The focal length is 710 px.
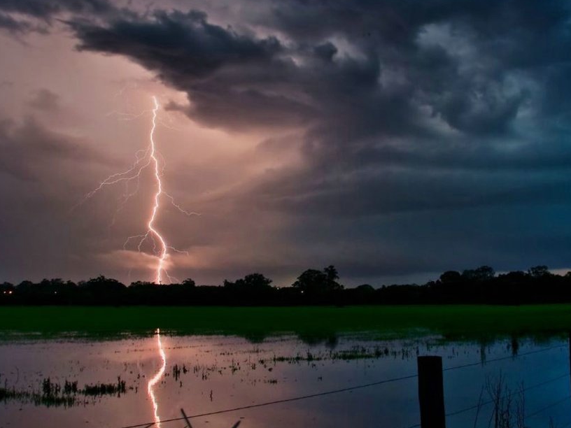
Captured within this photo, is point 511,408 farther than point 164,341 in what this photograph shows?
No

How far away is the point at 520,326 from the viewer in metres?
50.3

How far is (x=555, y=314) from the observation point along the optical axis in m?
67.8

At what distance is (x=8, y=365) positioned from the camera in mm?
28422

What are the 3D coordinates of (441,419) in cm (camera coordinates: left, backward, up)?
(-120, -548, -159)

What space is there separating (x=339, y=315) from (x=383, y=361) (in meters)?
46.1

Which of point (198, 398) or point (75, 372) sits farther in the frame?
point (75, 372)

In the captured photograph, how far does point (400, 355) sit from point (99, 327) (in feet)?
99.5

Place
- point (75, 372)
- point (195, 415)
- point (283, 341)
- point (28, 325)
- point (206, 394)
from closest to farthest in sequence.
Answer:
point (195, 415) < point (206, 394) < point (75, 372) < point (283, 341) < point (28, 325)

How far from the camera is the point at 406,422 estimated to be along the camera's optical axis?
17269 millimetres

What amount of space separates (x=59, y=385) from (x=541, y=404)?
14.3 meters

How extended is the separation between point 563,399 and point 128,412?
38.8ft

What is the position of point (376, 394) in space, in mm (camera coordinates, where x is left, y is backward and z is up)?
(-2682, -21035, -5347)

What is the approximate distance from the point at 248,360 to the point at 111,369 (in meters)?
5.73

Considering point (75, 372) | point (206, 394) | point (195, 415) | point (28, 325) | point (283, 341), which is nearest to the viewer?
point (195, 415)

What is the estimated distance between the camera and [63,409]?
18277 mm

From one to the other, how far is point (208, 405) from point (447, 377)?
30.4 ft

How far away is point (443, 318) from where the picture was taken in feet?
210

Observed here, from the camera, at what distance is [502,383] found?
2254cm

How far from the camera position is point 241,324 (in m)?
58.8

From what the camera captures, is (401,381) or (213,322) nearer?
(401,381)

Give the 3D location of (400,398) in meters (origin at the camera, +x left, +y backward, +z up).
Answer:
(-3.29, -20.34, -5.31)

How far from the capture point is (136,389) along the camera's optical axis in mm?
21772
